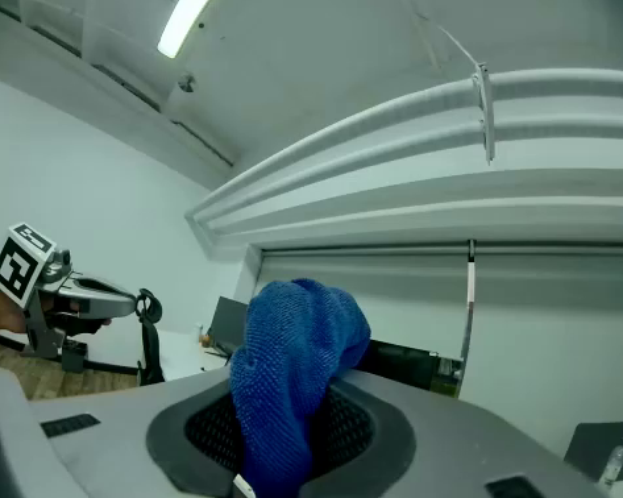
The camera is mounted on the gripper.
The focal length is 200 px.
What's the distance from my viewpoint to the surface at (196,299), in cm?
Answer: Around 221.5 cm.
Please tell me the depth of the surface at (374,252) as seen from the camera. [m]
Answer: I'd say 1.390 m.
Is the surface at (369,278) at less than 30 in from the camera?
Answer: No
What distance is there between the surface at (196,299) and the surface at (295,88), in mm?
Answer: About 2654 mm.
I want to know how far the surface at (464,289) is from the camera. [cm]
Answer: I'd estimate 98.7 cm.
